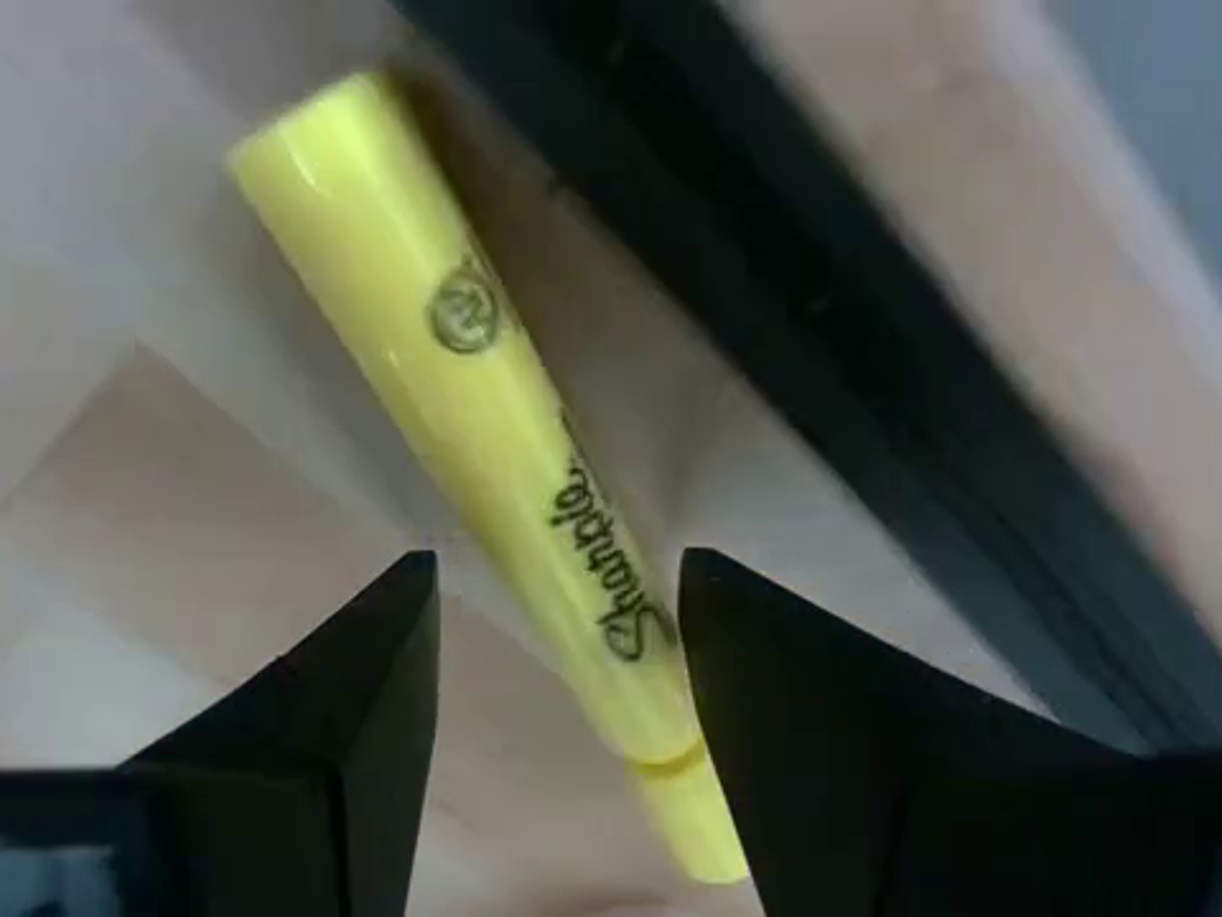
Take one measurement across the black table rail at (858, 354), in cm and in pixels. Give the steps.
Real size ≈ 2.2 cm
Opposite edges: (786, 422), (935, 284)
Size in the image = sqrt((935 - 786)^2 + (422 - 284)^2) = 203 px
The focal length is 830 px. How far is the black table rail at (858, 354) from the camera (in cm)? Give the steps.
Depth = focal length * real size / size in the image = 830 * 2.2 / 203 = 9.0 cm
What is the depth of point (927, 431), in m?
0.093
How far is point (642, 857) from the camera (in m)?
0.148
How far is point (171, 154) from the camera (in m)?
0.093
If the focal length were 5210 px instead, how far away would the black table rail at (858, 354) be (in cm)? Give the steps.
Depth = focal length * real size / size in the image = 5210 * 2.2 / 203 = 56.5 cm
